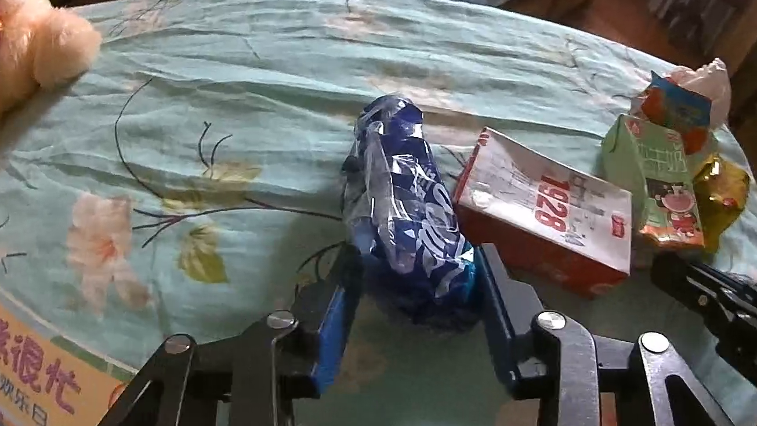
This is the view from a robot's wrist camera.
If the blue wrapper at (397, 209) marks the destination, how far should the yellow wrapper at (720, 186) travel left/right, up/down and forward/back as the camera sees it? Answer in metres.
0.193 m left / 0.000 m down / 0.050 m back
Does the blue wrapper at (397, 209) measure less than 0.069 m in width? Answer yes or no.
Yes
